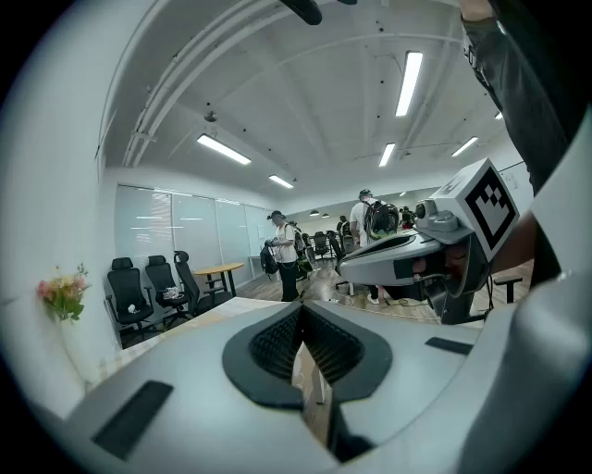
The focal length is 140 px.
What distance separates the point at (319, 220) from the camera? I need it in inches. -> ~195.9 inches
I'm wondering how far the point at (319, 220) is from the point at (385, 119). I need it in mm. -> ~3598 millimeters
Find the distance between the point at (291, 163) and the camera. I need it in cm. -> ~387.0 centimeters
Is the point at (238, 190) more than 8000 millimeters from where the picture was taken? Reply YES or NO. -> NO
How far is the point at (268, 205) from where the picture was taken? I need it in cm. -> ~514.5 centimeters
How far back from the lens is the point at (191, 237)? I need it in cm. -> ~231.4 centimeters
